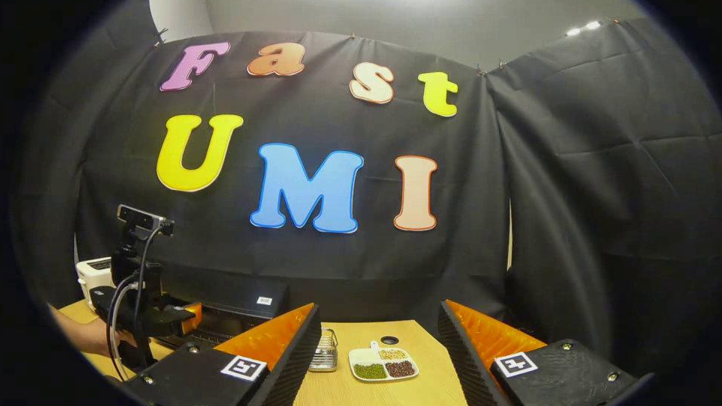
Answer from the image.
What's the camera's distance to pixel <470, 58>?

108.4 cm.

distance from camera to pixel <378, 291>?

74.5 cm.

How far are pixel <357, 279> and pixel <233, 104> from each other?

84.6 cm.

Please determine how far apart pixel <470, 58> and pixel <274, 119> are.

118.7 cm.

